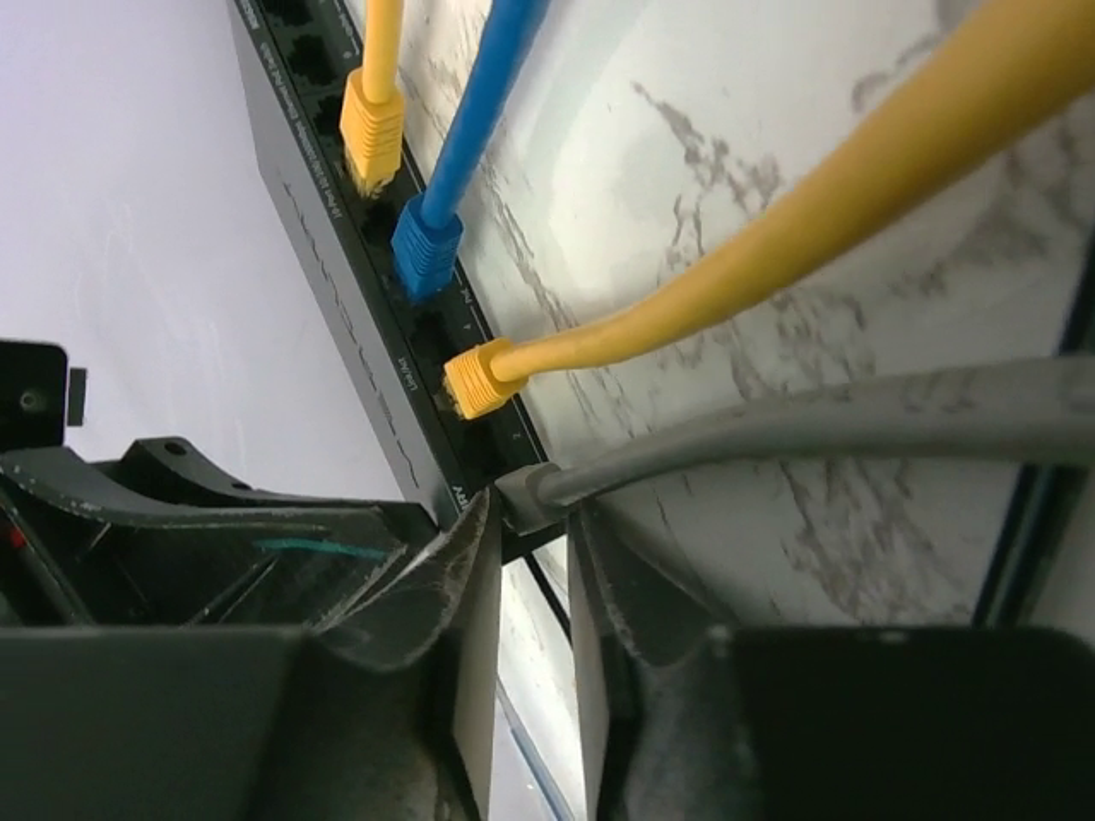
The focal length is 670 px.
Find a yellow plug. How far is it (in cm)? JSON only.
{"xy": [476, 392], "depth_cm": 12.8}
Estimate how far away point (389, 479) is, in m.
0.552
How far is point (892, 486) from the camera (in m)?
0.062
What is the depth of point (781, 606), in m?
0.089
